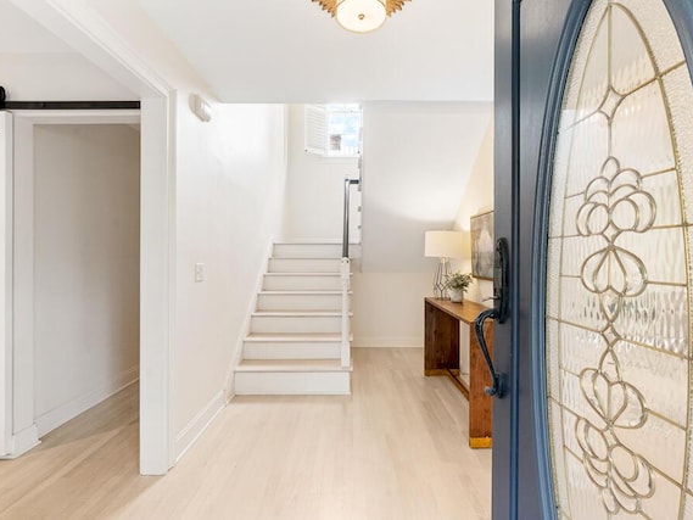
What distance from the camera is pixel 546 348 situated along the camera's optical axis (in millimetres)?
687

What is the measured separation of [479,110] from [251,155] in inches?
84.7

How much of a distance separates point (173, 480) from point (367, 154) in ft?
10.2

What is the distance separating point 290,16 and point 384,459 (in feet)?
7.83

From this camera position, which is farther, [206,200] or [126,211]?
[126,211]

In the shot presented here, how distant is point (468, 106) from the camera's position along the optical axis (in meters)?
3.55

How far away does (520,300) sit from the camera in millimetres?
760

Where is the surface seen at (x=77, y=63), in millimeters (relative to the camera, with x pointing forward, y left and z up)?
(2550, 1565, 1143)

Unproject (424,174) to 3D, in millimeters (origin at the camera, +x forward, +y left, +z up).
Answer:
(4304, -796, 866)

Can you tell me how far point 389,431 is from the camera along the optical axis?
2.79m

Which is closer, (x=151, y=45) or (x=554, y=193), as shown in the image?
(x=554, y=193)

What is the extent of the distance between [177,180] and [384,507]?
1983 millimetres

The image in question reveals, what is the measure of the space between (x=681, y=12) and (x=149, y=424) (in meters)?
2.61

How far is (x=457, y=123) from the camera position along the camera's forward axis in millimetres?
3848

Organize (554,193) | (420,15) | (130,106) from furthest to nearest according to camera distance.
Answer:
(130,106), (420,15), (554,193)

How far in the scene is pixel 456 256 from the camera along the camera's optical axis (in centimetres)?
418

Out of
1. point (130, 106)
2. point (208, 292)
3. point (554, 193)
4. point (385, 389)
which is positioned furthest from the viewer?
point (385, 389)

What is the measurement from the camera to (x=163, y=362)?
2.32 meters

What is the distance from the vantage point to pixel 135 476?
7.51 feet

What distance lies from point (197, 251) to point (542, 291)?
242 centimetres

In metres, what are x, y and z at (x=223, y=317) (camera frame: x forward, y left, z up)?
(3.34, 0.95, -0.44)

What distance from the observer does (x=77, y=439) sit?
277 cm
